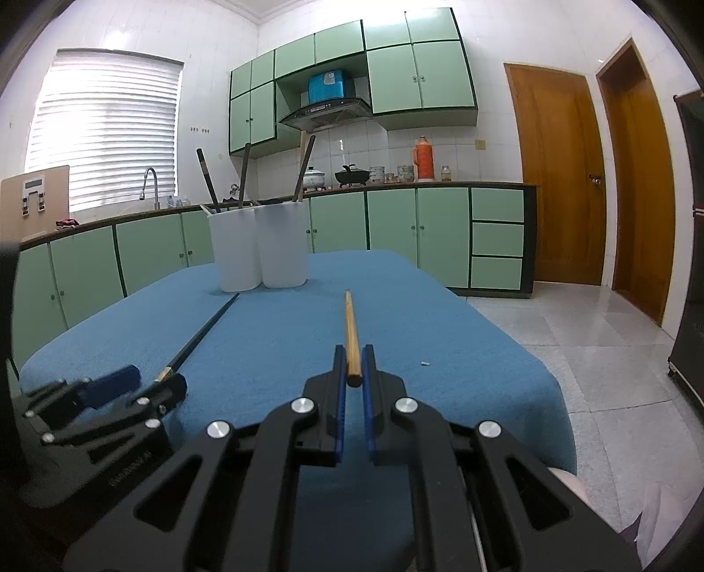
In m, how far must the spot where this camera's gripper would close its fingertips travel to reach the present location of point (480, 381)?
0.084

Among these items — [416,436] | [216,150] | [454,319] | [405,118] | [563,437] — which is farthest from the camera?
[216,150]

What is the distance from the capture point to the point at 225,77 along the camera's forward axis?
1.981 metres

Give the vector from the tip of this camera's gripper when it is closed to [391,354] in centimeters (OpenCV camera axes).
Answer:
(2.7, 1.2, 6.5)

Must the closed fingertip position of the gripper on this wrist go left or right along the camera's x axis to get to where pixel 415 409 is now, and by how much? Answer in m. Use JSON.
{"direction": "right", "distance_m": 0.017}

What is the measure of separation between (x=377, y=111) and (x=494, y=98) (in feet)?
3.534

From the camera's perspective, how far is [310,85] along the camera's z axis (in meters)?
1.939

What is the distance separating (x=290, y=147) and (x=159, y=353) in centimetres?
276.5

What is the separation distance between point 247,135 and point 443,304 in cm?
265.6

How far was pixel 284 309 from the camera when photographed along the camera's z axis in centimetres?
29.7

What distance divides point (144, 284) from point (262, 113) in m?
1.841

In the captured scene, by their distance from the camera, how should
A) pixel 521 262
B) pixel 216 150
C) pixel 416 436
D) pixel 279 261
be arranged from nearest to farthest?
1. pixel 416 436
2. pixel 279 261
3. pixel 521 262
4. pixel 216 150

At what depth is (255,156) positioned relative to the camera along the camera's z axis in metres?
2.569

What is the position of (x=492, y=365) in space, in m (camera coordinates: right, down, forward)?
(0.096, 0.053, 0.165)

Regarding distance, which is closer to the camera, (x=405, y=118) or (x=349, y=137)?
(x=405, y=118)

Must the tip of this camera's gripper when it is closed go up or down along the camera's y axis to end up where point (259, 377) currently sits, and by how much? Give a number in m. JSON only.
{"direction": "down", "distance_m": 0.025}

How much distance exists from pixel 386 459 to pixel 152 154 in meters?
2.485

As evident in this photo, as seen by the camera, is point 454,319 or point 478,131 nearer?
point 454,319

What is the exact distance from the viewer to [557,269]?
189.3 centimetres

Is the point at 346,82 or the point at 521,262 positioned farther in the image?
the point at 346,82

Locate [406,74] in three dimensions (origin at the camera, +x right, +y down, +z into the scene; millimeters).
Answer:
(386, -1589, 1510)

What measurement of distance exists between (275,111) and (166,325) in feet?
8.052

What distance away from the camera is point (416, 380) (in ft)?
0.527

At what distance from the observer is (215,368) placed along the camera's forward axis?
18.1 cm

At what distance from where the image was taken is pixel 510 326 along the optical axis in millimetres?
1269

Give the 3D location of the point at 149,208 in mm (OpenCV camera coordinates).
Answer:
(-1580, -617, 1579)

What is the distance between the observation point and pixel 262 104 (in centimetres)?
200.9
